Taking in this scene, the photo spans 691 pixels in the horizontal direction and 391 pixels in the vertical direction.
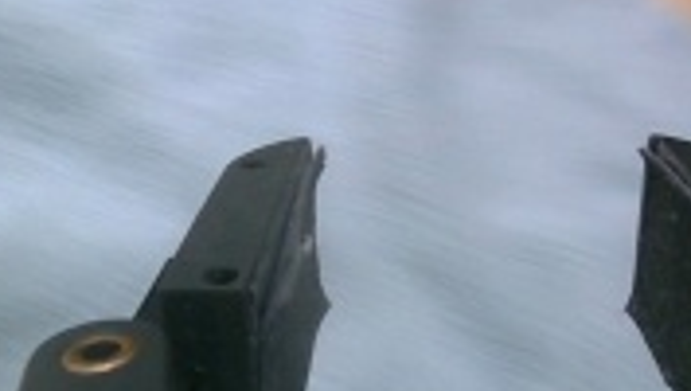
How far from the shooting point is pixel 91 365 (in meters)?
0.069

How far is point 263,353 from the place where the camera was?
3.01 inches

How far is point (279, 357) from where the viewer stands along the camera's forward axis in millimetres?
82

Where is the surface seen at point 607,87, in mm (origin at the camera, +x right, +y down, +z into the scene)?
(105, -43, 331)

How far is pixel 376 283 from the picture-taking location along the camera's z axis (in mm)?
229

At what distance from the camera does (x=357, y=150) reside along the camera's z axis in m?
0.259

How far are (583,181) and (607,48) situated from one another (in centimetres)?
9.3

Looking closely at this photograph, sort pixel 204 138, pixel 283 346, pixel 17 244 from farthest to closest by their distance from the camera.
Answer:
pixel 204 138 → pixel 17 244 → pixel 283 346

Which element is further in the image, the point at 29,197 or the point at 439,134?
the point at 439,134

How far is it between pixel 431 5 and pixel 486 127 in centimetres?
6.5

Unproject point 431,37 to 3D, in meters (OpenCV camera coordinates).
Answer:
(0.033, -0.059, 0.315)

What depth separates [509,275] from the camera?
0.813 feet

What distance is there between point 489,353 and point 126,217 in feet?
0.329

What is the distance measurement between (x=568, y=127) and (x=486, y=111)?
33 mm

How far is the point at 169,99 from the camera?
245 mm

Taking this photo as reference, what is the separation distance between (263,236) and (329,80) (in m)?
0.200

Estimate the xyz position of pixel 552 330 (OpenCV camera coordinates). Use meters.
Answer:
(0.059, 0.038, 0.239)

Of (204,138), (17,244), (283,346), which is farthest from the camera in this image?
(204,138)

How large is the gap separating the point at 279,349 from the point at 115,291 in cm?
12.9

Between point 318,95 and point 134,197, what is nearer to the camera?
point 134,197

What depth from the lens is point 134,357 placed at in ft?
0.227

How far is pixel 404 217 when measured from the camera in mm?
249
